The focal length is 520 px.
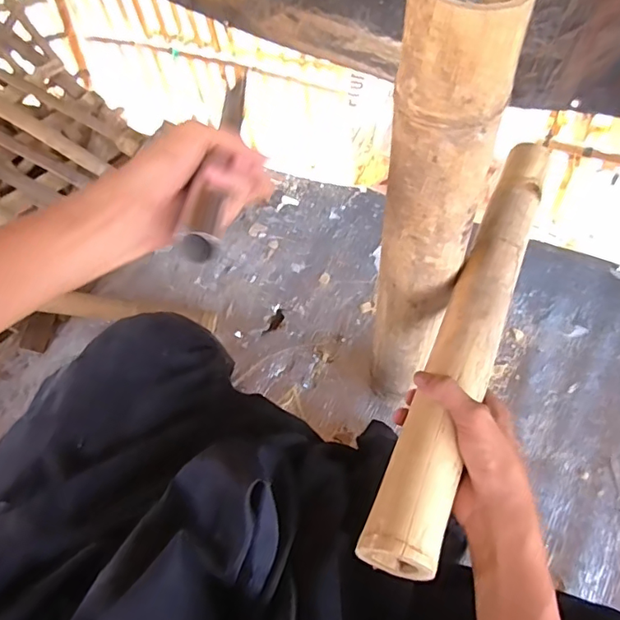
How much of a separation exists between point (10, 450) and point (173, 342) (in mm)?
200

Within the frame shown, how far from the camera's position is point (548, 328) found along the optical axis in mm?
788

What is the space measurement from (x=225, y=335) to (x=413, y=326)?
13.09 inches

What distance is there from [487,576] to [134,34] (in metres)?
2.172

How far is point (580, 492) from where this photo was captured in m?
0.631

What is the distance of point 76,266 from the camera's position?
0.382 m

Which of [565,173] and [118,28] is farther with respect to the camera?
[118,28]

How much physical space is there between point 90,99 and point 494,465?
41.13 inches

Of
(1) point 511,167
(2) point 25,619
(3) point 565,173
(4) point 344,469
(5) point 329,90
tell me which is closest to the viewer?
(2) point 25,619

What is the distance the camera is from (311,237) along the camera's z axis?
3.144ft

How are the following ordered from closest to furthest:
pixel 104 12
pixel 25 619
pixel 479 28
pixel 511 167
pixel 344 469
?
pixel 479 28
pixel 25 619
pixel 344 469
pixel 511 167
pixel 104 12

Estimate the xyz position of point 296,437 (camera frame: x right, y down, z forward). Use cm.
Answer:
(-1.6, 14.6, 60.0)

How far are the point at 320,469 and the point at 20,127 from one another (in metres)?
0.873

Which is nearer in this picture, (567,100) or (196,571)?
(196,571)

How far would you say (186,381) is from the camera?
57.8cm

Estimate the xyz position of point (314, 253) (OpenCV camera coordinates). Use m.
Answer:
(0.008, -0.101, 0.934)

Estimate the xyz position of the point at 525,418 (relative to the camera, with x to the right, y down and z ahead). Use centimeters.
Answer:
(29.0, 14.6, 70.4)

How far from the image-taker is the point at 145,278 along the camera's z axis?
93.5cm

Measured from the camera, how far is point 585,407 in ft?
2.284

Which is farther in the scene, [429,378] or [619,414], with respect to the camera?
[619,414]

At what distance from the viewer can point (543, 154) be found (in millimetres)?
631

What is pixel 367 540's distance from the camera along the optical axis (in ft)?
1.305

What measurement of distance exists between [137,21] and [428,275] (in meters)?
1.900
